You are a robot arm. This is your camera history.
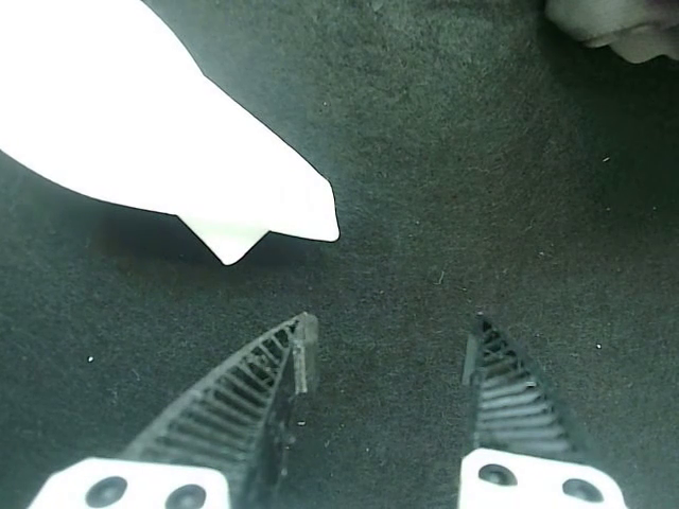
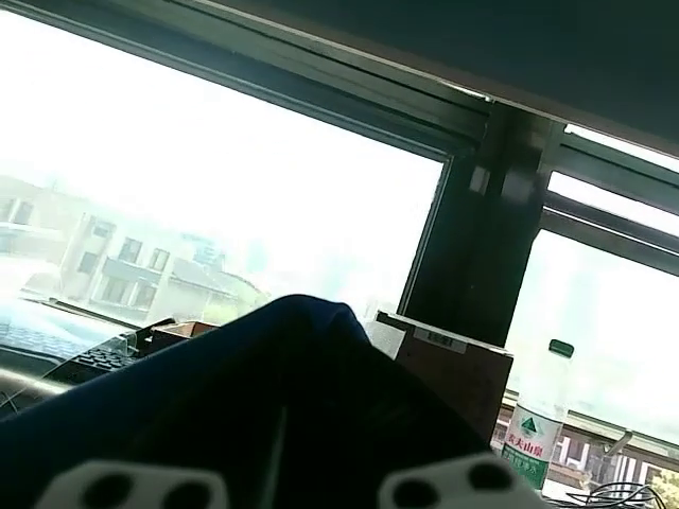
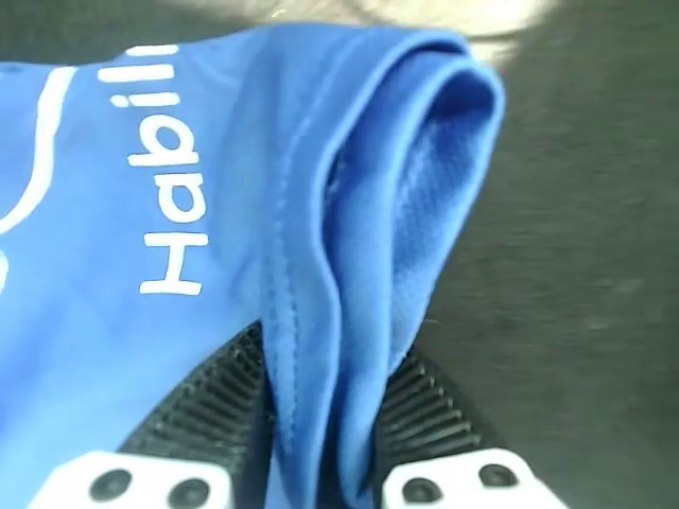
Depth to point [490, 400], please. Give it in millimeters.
around 176 mm
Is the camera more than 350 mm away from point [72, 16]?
nope
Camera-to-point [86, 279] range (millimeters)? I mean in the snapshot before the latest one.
around 891 mm
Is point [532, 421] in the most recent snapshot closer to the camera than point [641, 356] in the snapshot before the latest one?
yep
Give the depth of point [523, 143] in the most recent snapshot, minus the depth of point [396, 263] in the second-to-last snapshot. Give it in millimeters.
-722 mm
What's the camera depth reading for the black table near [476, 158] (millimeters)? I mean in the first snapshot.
around 160 mm
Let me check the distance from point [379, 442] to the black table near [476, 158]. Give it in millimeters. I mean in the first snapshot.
around 106 mm
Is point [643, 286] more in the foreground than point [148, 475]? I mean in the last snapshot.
nope
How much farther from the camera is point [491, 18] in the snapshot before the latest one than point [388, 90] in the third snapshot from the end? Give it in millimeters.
345 mm
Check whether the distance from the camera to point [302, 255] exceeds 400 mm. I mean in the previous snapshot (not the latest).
yep
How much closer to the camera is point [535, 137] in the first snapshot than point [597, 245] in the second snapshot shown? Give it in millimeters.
740 mm
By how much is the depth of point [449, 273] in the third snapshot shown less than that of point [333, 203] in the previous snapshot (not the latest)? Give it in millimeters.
731 mm
